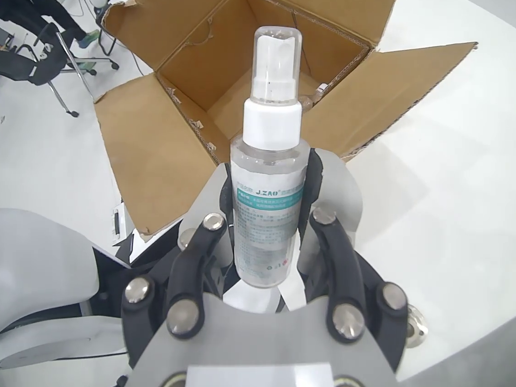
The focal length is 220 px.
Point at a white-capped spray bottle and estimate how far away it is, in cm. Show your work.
Position in the image: (269, 156)
Edge pixels: (230, 150), (307, 162)
Size in pixels = √((307 - 230)² + (162 - 150)²) = 78 px
Real size ≈ 3.5 cm
Distance = focal length · real size / size in pixels = 220 · 3.5 / 78 = 9.9 cm
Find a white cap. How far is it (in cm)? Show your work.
Position in the image: (271, 126)
Edge pixels: (270, 150), (277, 26)
Size in pixels = √((277 - 270)² + (150 - 26)²) = 124 px
Real size ≈ 4.8 cm
Distance = focal length · real size / size in pixels = 220 · 4.8 / 124 = 8.5 cm
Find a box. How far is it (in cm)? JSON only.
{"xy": [168, 126], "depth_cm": 33.0}
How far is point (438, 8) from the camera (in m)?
0.391
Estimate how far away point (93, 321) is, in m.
0.424
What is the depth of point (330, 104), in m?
0.237
